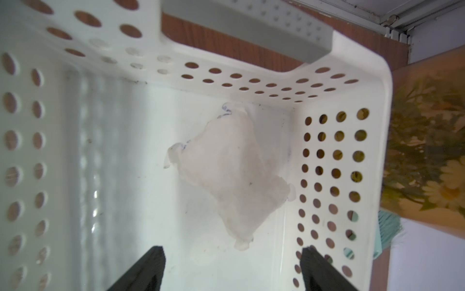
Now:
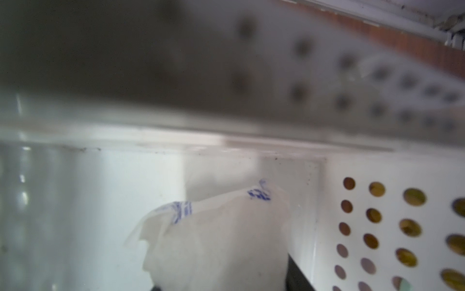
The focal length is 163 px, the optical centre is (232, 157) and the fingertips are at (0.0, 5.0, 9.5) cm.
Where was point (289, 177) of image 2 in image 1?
[267, 119]
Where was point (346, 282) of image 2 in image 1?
[307, 188]
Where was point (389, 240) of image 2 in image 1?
[328, 149]
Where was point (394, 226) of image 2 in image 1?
[331, 139]
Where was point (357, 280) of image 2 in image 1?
[313, 183]
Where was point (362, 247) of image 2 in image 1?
[315, 160]
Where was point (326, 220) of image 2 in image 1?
[295, 151]
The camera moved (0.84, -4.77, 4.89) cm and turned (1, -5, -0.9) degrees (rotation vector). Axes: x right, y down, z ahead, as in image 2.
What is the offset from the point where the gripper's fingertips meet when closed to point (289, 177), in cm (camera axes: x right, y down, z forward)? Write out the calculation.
In image 1: (267, 119)
Lens distortion: small, but non-square pixels can throw off triangulation
Depth ~ 12.0 cm
Right of the camera = (x - centre x) * depth / focal length = (289 - 232) * 12.0 / 163 = 4.2 cm
Down from the camera = (y - centre y) * depth / focal length = (177 - 157) * 12.0 / 163 = 1.5 cm
Offset = (right, down, depth) - fingertips = (4.2, 1.5, 12.0) - (0.0, 5.0, 9.5) = (4.2, -3.5, 2.5) cm
Is that point where the fingertips would close? no
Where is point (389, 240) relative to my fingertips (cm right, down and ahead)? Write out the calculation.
In image 1: (328, 149)
Lens distortion: small
Corrected for the turn = (328, 149) rotated by (-1, 5, 0.9) degrees = (348, 153)
Shift in y = 153 - 240 = -87 px
Pixels from centre = 153 - 157 = -4 px
Depth = (focal length * move down - pixels from centre * move ahead) / shift = (163 * (-4.77) - (-4) * 4.89) / (-87) = (-777.51 - (-19.56)) / (-87) = -757.95 / (-87) = 8.7 cm
Right of the camera ~ 8.4 cm
Down from the camera ~ 4.1 cm
Offset = (right, down, depth) - fingertips = (8.4, 4.1, 8.7) - (0.0, 5.0, 9.5) = (8.4, -0.9, -0.8) cm
Is that point where the fingertips would close? no
